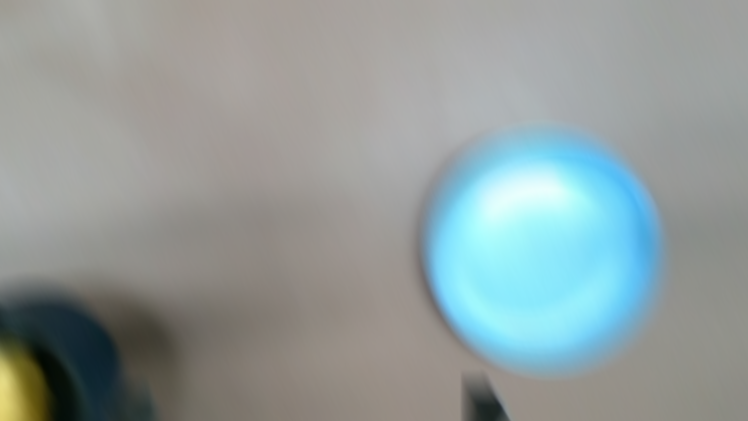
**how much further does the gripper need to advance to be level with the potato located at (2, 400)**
254mm.

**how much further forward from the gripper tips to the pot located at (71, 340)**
248mm.

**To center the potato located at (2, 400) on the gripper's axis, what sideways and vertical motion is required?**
270mm left, 130mm down.

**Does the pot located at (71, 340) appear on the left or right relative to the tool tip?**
Left.

